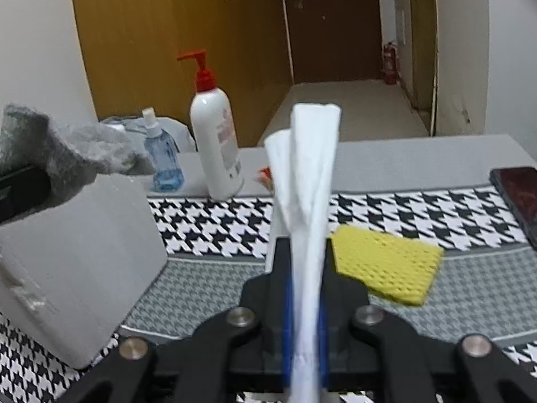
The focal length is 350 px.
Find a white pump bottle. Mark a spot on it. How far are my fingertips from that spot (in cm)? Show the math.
Where the fingertips would meet: pixel (305, 254), depth ≈ 12.9 cm
White pump bottle: pixel (216, 145), depth ≈ 43.3 cm
Forward = object depth − fingertip depth = 43.3 − 12.9 = 30.4 cm
Right of the fingertips ≈ -10.9 cm
Down from the fingertips ≈ -5.2 cm
Straight-line distance = √(forward² + right² + down²) = √(30.4² + (-10.9)² + (-5.2)²) = 32.7 cm
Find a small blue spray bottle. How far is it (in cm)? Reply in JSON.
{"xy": [163, 157], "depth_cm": 49.1}
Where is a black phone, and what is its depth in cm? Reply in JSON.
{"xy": [534, 206], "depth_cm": 34.3}
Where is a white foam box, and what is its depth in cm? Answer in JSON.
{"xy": [74, 259], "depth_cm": 22.9}
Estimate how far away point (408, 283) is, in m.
0.279
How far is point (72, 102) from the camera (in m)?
1.411
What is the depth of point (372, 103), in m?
3.114
